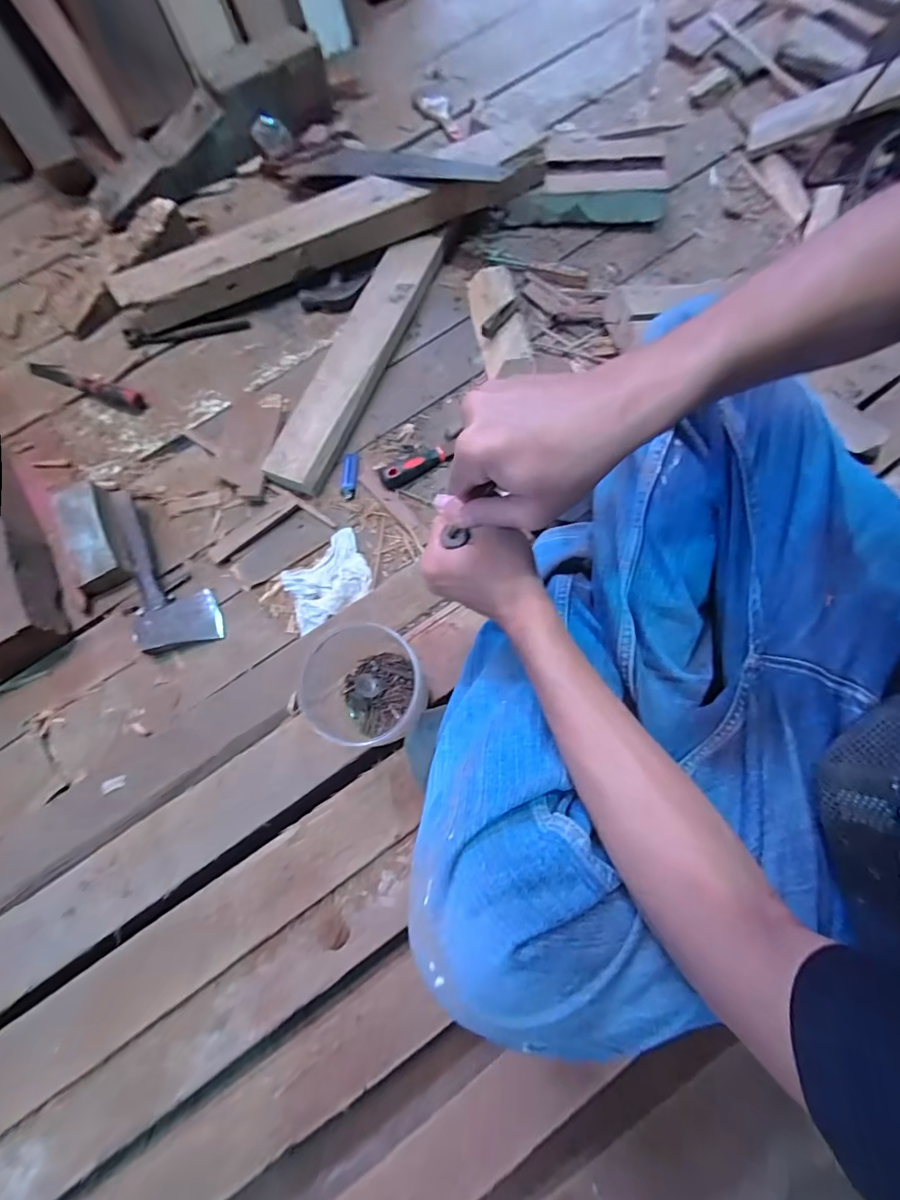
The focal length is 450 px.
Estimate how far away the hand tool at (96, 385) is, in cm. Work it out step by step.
Opposite edges: (29, 362), (146, 410)
Real size parallel to the image plane ≈ 21.8 cm
Size in the image = √((146 − 29)² + (410 − 362)²) = 126 px
Distance = focal length × real size ÷ size in the image = 450 × 21.8 ÷ 126 = 77.9 cm
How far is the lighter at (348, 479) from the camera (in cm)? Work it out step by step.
Opposite edges: (351, 452), (347, 501)
Real size parallel to the image plane ≈ 7.7 cm
Size in the image = √((351 − 347)² + (501 − 452)²) = 49 px
Distance = focal length × real size ÷ size in the image = 450 × 7.7 ÷ 49 = 70.7 cm
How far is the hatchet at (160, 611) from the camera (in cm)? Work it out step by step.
Opposite edges: (124, 490), (154, 654)
Real size parallel to the image plane ≈ 24.8 cm
Size in the image = √((154 − 124)² + (654 − 490)²) = 167 px
Distance = focal length × real size ÷ size in the image = 450 × 24.8 ÷ 167 = 66.8 cm
